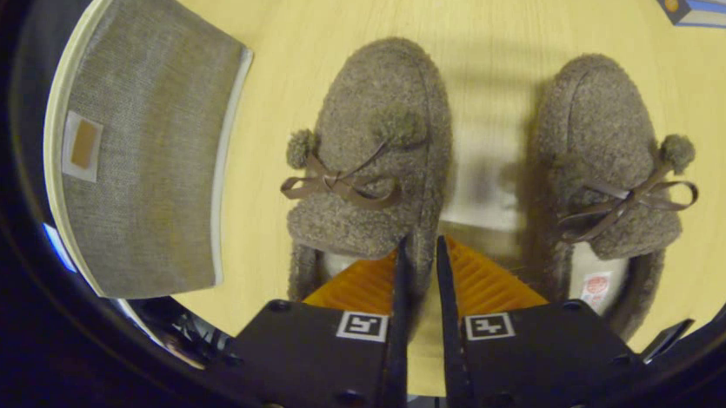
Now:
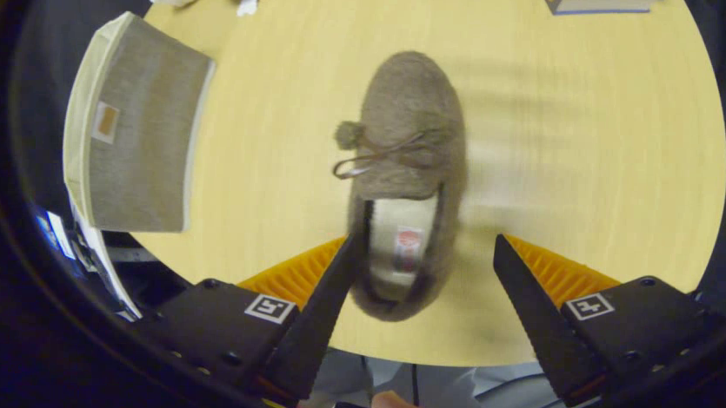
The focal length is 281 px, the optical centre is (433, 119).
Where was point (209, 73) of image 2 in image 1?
[244, 67]
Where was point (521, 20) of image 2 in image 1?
[650, 27]
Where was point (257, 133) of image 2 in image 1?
hidden
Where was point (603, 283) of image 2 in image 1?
on the gripper
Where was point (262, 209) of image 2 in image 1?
hidden
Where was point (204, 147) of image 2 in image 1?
[239, 174]
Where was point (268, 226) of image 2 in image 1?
hidden
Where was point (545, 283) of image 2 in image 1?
on the gripper
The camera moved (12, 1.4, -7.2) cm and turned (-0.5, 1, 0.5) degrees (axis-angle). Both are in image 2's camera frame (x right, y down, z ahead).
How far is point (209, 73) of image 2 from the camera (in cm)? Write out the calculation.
Match in image 1: (244, 67)
Lens distortion: too large to triangulate
Depth by eye ~ 29.0 cm
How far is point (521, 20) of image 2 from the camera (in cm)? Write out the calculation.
Match in image 1: (650, 27)
Lens distortion: too large to triangulate
Depth by eye ~ 28.2 cm
